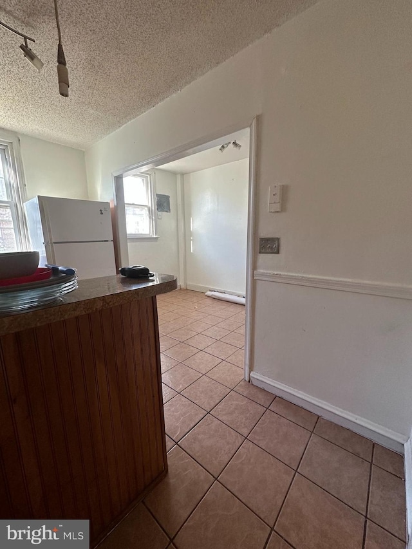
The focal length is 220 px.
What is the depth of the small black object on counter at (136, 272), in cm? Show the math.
Endpoints: (119, 272), (153, 273)
Physical size ~ 15.4 cm
Apparent size = sqrt((153 - 119)**2 + (273 - 272)**2) = 34 px
Distance = focal length * physical size / apparent size = 220 * 15.4 / 34 = 99.6 cm
